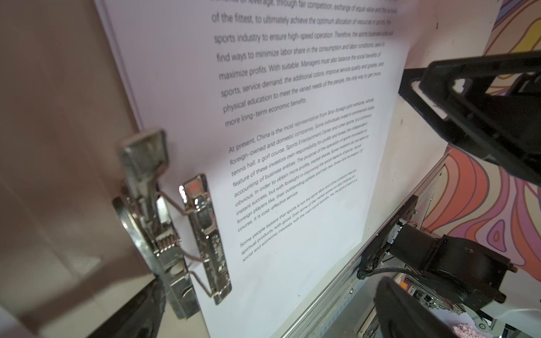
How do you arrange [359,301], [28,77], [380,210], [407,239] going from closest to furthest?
1. [28,77]
2. [380,210]
3. [407,239]
4. [359,301]

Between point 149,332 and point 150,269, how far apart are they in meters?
0.023

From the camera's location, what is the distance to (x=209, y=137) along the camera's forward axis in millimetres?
97

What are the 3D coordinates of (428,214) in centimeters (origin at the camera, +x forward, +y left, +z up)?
(66.6, -48.9, -13.1)

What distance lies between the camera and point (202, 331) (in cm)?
14.3

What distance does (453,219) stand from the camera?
61.5cm

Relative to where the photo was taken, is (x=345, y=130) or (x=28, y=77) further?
(x=345, y=130)

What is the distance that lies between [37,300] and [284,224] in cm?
12.8

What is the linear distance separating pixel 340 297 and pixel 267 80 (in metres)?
0.354

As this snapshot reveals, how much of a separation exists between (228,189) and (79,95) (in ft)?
0.228

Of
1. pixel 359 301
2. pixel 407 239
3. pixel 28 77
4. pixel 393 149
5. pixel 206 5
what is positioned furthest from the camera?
pixel 359 301

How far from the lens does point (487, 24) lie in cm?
35.0

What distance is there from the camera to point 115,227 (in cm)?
8.5

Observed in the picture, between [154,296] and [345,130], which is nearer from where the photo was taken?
[154,296]

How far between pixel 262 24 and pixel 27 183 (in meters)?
0.100

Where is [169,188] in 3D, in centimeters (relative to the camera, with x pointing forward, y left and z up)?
(9.3, 4.5, -0.8)

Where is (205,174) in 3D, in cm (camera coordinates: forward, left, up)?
(10.2, 3.1, -0.2)

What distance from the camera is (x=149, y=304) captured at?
0.083m

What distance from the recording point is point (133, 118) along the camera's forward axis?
0.075 metres

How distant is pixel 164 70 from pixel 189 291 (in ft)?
0.344

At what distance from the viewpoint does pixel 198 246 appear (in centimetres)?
11.1

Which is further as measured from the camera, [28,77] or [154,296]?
[154,296]

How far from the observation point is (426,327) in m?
0.062
